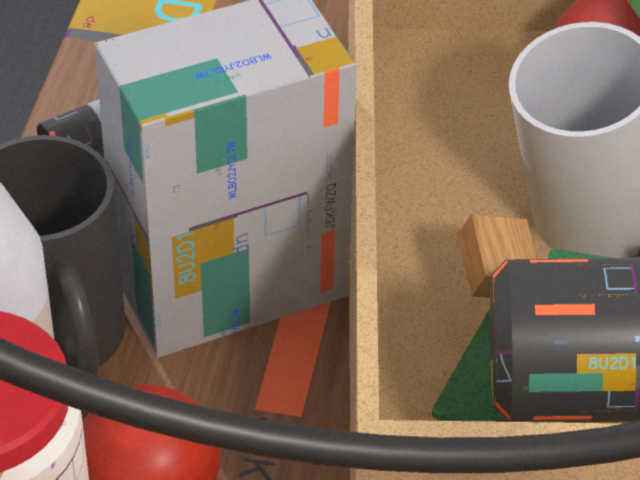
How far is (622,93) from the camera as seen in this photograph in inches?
40.30

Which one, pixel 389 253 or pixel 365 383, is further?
pixel 389 253

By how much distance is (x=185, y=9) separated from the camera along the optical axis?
118.3cm

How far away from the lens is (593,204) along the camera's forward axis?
993 mm

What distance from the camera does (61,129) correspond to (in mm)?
1073

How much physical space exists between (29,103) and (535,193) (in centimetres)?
113.9

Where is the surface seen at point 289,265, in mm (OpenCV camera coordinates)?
(-15, 13, 990)

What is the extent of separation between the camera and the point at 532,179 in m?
1.007

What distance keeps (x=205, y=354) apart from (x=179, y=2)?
0.898ft

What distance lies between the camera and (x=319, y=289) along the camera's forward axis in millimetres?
1013

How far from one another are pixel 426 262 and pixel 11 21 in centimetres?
121.5

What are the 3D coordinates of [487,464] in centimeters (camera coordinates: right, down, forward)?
(4.9, 6.5, 58.5)

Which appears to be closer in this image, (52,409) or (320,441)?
(320,441)

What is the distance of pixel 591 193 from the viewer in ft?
3.235

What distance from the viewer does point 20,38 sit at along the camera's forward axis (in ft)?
7.030

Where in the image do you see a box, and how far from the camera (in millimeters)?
[229, 167], 924 millimeters

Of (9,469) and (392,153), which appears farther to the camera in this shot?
(392,153)

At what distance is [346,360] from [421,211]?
10.7 cm

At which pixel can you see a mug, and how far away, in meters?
(78, 254), 0.930 meters
